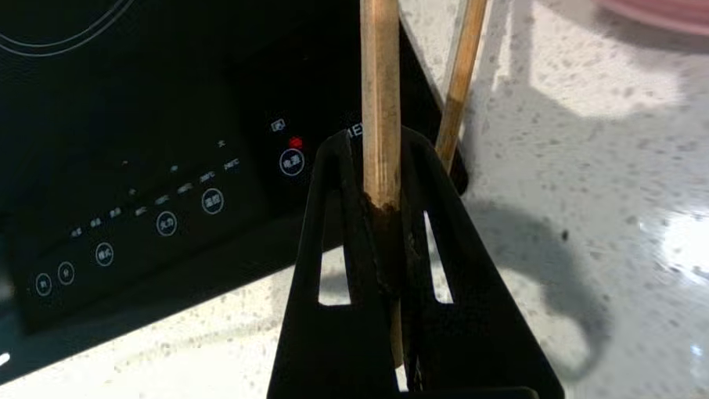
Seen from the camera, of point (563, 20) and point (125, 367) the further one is point (125, 367).
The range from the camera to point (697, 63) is 188 millimetres.
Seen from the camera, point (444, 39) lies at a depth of 221 millimetres.
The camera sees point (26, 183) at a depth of 311 millimetres.
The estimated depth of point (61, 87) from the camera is 301 millimetres.
